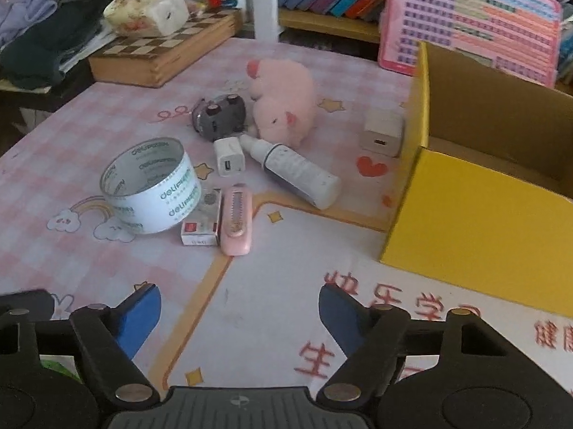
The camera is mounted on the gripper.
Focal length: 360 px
Which way across the photo must the pink plush paw toy at <282, 90> be dragged so that it reaches the tape roll at <158, 188>? Pick right or left.
a) left
b) right
a
In relation to the wooden chessboard case at <147, 62>, is the pink plush paw toy at <282, 90> right or left in the image?
a) left
b) right
b
Horizontal position check: is the tape roll at <158, 188> right or left of the yellow cardboard box at <511, 182> in the image?
a) left
b) right
a
To reach the wooden chessboard case at <147, 62> in this image, which way should the tape roll at <158, 188> go vertically?
a) up
b) down
a
